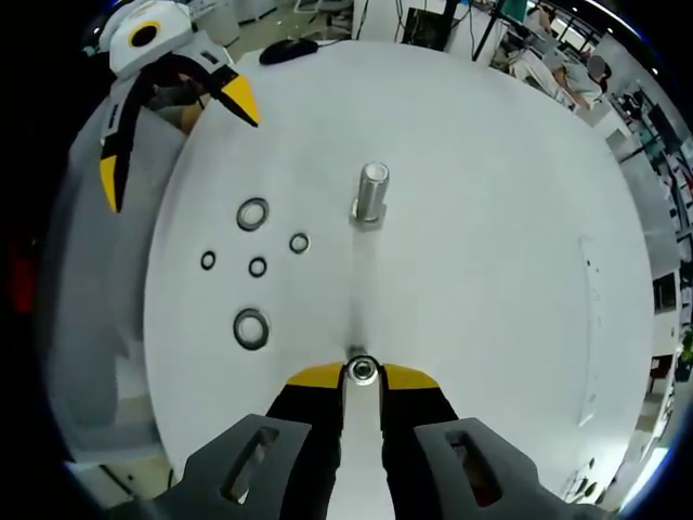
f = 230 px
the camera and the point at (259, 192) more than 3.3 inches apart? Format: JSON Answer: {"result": true}
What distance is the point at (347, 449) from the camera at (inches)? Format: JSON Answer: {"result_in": 6}
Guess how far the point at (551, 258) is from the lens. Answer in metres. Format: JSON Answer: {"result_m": 0.20}
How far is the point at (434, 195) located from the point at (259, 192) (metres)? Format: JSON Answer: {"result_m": 0.17}
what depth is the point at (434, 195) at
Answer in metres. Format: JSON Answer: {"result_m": 0.21}
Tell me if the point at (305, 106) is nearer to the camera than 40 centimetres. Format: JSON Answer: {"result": true}
